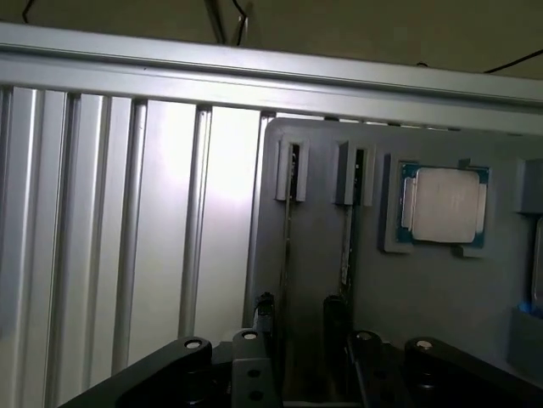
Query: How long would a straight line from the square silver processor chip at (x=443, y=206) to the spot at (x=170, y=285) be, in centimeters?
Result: about 16.8 cm
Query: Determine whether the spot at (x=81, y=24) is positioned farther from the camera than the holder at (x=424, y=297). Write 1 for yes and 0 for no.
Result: 1
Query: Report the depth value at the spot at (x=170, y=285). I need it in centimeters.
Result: about 20.7 cm
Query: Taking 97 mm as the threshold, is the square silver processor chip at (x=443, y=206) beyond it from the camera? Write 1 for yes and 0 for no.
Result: 1
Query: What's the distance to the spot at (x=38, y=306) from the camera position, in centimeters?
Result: about 20.2 cm
